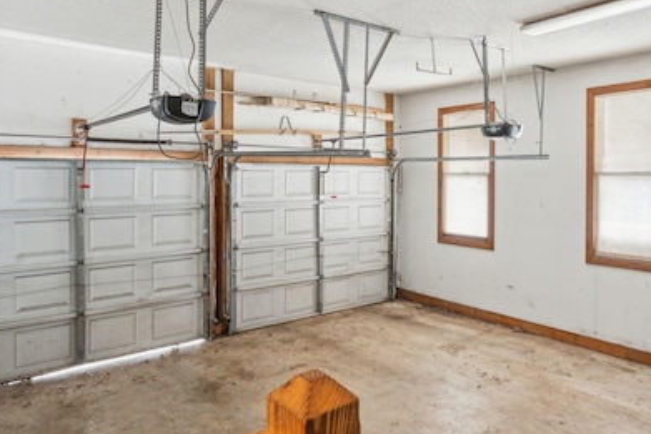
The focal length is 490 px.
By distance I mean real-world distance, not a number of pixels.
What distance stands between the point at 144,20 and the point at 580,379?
4.46m

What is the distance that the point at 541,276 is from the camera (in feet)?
16.7

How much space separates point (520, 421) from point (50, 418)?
325 cm

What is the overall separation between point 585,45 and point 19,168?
15.8 ft

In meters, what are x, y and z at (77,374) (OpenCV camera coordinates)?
(-2.08, 1.32, 4.40)

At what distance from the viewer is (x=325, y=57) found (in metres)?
4.58

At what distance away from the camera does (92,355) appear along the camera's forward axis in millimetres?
4584

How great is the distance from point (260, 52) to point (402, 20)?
1.56 metres

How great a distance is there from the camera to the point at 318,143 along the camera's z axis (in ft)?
19.1

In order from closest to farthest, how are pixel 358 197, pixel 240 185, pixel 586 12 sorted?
1. pixel 586 12
2. pixel 240 185
3. pixel 358 197

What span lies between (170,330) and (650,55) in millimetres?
5136

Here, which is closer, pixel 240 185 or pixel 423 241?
pixel 240 185

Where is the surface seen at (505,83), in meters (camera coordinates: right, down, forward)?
(1.99, -1.48, 5.23)

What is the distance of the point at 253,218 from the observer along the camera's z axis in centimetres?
545

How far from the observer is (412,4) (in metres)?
3.06

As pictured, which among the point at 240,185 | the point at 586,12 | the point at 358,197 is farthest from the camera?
the point at 358,197

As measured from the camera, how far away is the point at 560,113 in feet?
15.9

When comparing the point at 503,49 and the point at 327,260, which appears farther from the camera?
the point at 327,260

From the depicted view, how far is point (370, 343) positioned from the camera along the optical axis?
199 inches

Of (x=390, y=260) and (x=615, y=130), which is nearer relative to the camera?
(x=615, y=130)

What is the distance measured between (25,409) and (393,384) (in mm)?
2714

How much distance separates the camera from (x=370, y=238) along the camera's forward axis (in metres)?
6.48

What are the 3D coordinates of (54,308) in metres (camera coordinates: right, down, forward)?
(-2.30, 0.76, 4.39)
